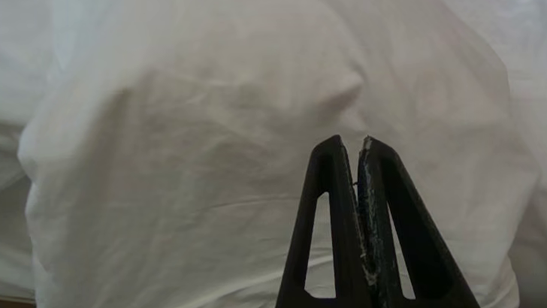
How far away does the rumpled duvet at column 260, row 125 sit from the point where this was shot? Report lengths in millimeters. 296
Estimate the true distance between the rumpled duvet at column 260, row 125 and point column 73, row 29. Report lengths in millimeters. 195
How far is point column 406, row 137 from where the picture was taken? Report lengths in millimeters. 297
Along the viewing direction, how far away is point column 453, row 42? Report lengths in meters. 0.328
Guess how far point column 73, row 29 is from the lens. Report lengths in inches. 15.7
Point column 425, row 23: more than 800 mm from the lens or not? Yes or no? No
